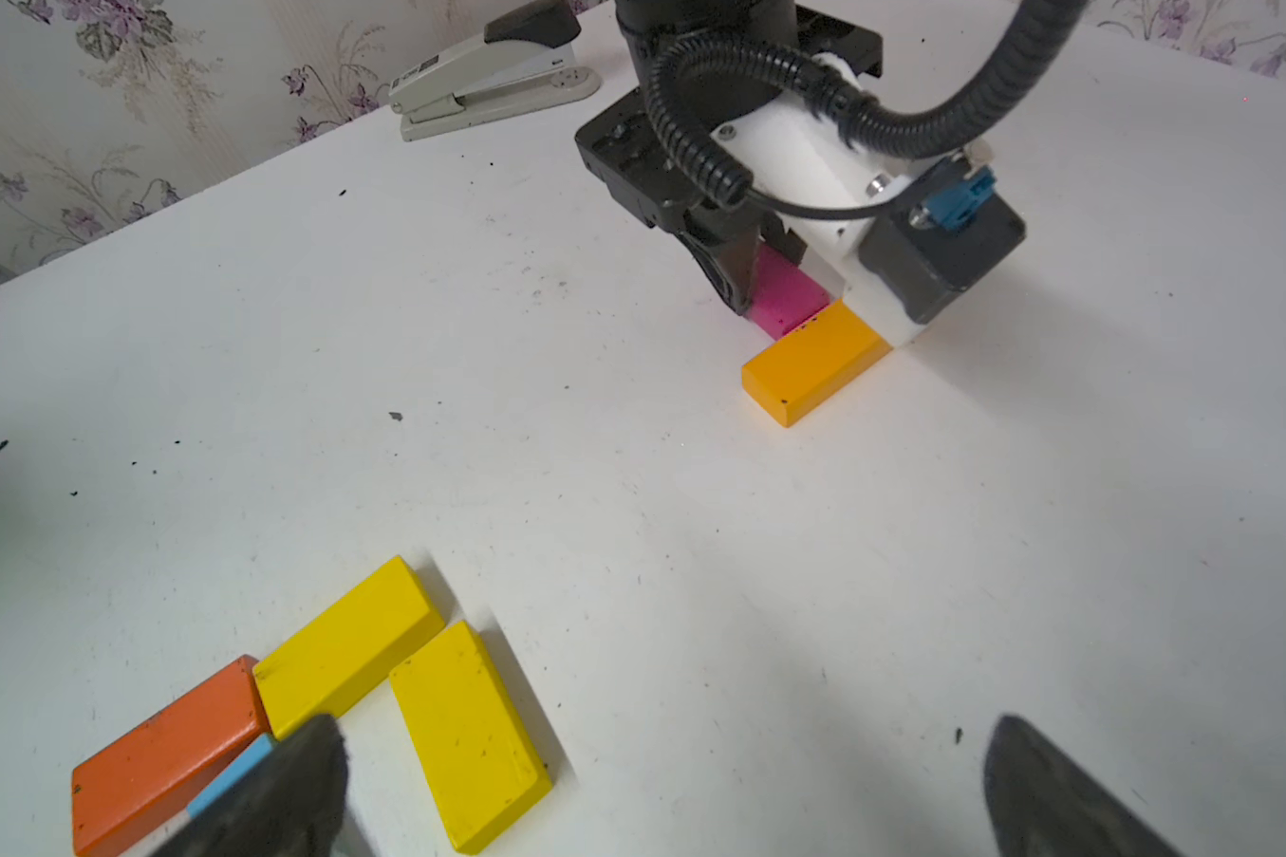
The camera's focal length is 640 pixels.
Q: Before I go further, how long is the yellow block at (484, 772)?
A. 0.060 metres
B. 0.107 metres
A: A
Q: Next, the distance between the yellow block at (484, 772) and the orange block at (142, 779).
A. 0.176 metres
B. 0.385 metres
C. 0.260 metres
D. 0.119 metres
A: D
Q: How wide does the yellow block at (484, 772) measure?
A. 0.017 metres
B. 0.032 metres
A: B
